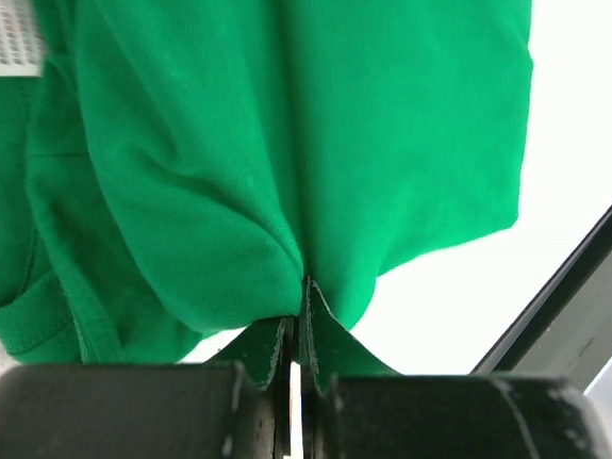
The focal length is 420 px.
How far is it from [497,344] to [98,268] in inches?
10.55

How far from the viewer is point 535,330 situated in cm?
31.4

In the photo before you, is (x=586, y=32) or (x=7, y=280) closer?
(x=7, y=280)

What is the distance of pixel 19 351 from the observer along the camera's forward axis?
0.134 meters

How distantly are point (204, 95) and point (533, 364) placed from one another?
12.77 inches

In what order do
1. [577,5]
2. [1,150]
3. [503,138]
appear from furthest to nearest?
1. [577,5]
2. [503,138]
3. [1,150]

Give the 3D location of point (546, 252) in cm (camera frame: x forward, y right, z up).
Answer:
(28.6, 16.5, -1.6)

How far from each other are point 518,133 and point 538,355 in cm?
21.5

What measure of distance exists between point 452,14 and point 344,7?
0.046 m

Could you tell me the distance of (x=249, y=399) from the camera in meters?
0.042

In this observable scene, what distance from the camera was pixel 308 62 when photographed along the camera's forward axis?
5.19 inches

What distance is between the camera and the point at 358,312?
153 mm

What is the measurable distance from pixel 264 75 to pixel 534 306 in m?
0.270

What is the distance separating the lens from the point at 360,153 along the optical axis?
0.470 feet

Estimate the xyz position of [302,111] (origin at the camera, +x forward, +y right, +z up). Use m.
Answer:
(0.136, -0.001, 0.038)

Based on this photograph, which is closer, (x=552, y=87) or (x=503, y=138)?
(x=503, y=138)

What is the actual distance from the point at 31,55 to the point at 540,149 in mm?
253

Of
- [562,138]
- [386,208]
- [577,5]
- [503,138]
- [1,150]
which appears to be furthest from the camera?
[562,138]

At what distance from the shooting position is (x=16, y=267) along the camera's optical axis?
13.0cm

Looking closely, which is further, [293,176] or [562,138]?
[562,138]

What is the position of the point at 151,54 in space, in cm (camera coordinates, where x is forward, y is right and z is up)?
(10.3, -3.8, 4.3)

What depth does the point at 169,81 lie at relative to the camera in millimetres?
105

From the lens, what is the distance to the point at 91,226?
13.0 centimetres
